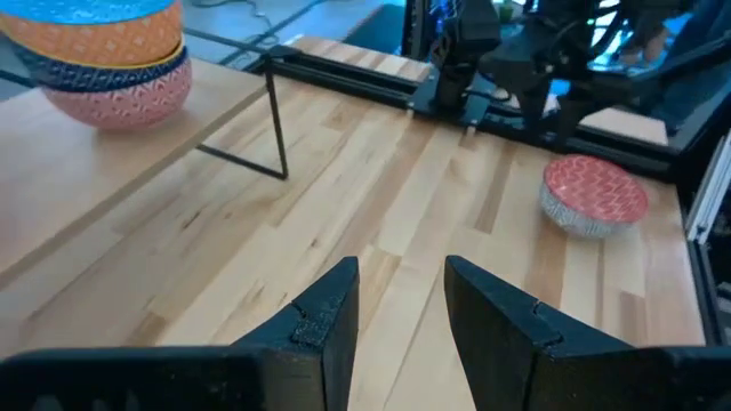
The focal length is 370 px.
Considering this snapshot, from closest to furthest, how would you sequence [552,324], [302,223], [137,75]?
[552,324] → [137,75] → [302,223]

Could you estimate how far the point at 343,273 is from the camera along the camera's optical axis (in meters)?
0.091

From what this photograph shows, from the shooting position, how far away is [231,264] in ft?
1.400

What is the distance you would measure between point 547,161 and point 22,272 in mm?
630

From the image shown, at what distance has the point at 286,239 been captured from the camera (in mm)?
456

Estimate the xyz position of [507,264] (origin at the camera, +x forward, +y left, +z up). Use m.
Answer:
(0.440, -0.166, -0.066)

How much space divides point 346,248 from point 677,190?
0.504 metres

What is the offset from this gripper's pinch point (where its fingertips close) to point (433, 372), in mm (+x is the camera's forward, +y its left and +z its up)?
(238, -51, -135)

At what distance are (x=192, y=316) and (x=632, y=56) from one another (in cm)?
49.7

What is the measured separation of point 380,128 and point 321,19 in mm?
2842

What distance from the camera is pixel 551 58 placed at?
0.361 metres

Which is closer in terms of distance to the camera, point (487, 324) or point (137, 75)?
point (487, 324)

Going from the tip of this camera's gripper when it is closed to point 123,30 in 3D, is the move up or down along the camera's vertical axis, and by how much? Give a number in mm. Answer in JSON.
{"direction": "up", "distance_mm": 147}

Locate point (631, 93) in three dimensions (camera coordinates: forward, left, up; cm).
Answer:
(33.2, -23.8, 10.5)

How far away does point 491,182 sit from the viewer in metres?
0.545

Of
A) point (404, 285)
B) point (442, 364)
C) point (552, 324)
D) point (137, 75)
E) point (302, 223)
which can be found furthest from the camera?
point (302, 223)

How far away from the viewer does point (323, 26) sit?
294.0cm

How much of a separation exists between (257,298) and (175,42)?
0.257 m

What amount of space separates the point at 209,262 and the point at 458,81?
45.6cm

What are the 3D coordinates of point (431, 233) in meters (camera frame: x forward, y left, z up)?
(0.470, -0.079, -0.031)

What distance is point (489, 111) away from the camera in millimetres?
644

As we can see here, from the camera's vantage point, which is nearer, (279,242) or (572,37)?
(572,37)

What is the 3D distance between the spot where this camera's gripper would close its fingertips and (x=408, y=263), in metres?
0.332

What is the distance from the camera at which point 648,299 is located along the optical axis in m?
0.410

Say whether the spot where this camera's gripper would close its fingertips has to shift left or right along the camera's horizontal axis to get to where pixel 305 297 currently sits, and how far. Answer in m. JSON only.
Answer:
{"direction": "left", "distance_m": 0.023}

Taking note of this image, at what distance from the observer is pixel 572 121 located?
1.310 ft

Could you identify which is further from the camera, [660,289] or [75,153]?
[660,289]
